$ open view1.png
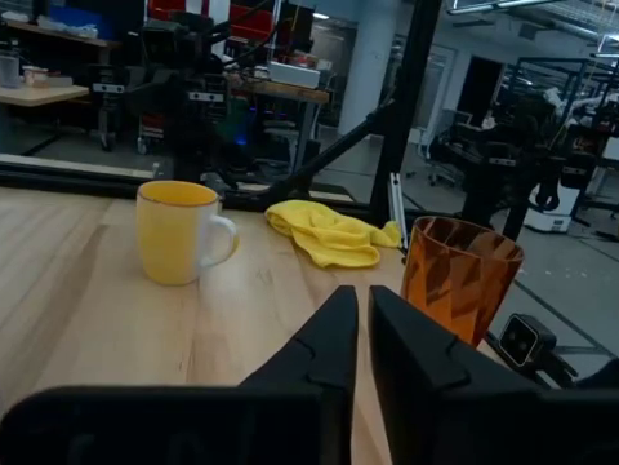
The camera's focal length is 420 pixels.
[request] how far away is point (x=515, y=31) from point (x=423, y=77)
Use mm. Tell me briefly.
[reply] Point (x=423, y=77) and point (x=515, y=31) sit about 4781 millimeters from each other.
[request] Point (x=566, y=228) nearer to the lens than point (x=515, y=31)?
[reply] yep
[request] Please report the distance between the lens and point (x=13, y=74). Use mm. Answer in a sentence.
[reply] Relative to the camera, point (x=13, y=74) sits at a depth of 2072 millimeters.
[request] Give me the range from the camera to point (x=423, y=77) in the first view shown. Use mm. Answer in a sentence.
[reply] In camera coordinates, point (x=423, y=77) in the first view shown has a depth of 736 millimeters.
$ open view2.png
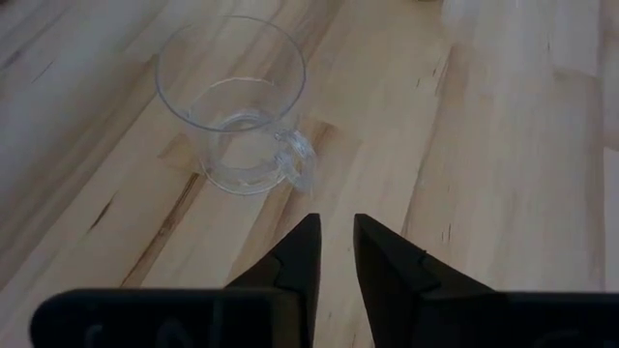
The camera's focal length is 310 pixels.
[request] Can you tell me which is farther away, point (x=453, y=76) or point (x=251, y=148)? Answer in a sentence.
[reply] Of point (x=453, y=76) and point (x=251, y=148), the camera is farther from point (x=453, y=76).
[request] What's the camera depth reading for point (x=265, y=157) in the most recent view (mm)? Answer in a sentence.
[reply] The distance from the camera to point (x=265, y=157) in the most recent view comes out to 225 millimeters.
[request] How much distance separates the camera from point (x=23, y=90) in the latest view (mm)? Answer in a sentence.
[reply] The depth at point (x=23, y=90) in the latest view is 229 millimeters.
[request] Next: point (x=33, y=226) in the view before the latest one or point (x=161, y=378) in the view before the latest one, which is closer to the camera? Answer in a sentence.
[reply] Of point (x=161, y=378) in the view before the latest one and point (x=33, y=226) in the view before the latest one, the one nearer the lens is point (x=161, y=378) in the view before the latest one.
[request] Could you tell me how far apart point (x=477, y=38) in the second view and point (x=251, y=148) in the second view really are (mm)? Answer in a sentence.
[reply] The Euclidean distance from point (x=477, y=38) in the second view to point (x=251, y=148) in the second view measures 242 millimeters.
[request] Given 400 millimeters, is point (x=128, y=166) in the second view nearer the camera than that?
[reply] yep
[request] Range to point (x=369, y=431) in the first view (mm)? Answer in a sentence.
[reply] The camera sees point (x=369, y=431) in the first view at a depth of 334 millimeters.
